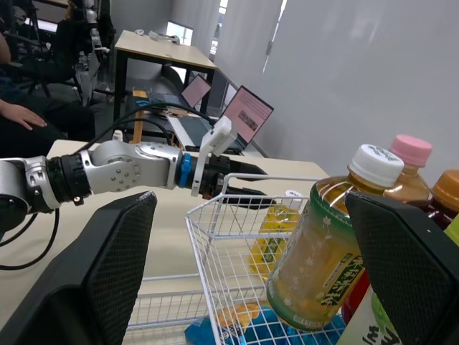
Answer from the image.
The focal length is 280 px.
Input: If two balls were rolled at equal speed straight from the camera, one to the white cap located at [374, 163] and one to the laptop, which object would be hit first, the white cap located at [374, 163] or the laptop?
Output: the white cap
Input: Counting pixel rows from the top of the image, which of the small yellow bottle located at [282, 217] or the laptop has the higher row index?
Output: the small yellow bottle
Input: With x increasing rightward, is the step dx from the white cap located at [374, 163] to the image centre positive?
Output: no
